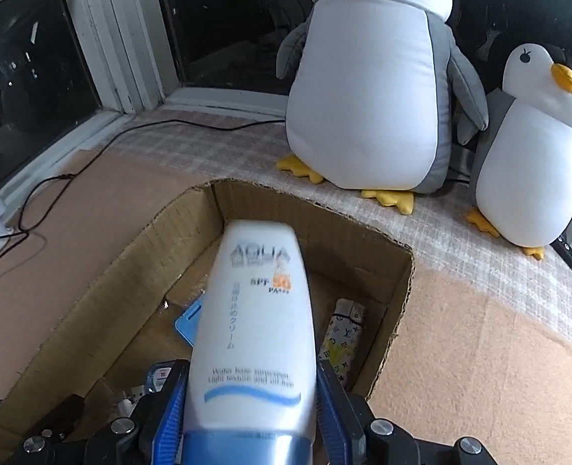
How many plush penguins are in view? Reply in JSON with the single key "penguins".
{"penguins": 2}
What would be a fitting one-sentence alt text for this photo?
A gripper holds a white and blue sunscreen bottle above an open cardboard box, with two plush penguins behind it.
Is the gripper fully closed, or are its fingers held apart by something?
Held apart, around a bottle
Would the sunscreen tube @ 254,339 be more than 9 inches from the camera in this shot?
no
Note to self: check how much farther the surface at 153,244 is from the camera than the surface at 91,297. I need it in inches.
The gap is 1.6 inches.
how far the surface at 153,244 from the sunscreen tube @ 254,339
I need it in inches.
Approximately 5.5 inches.
Does the surface at 208,314 sit beyond the 9 inches mark from the camera?
no
